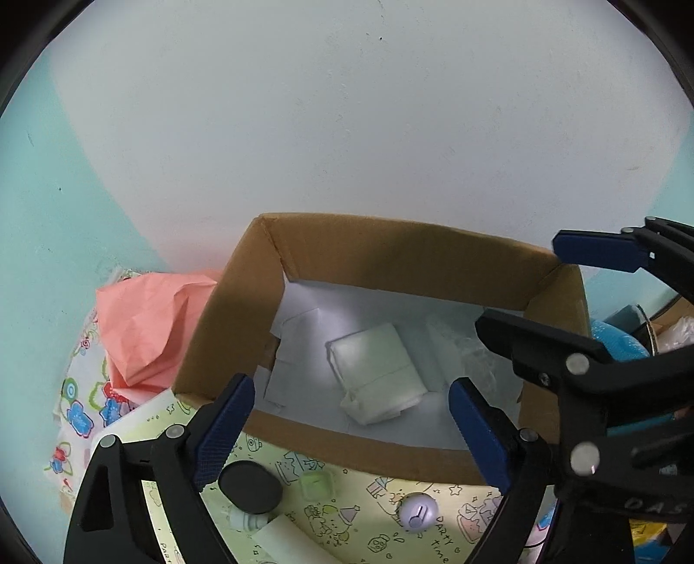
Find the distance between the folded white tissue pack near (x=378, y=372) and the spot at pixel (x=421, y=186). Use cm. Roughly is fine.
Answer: 19cm
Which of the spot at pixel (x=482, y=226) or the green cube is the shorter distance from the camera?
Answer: The green cube
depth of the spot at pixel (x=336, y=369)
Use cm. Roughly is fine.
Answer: 27cm
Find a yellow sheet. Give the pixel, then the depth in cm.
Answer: (x=347, y=521), 19cm
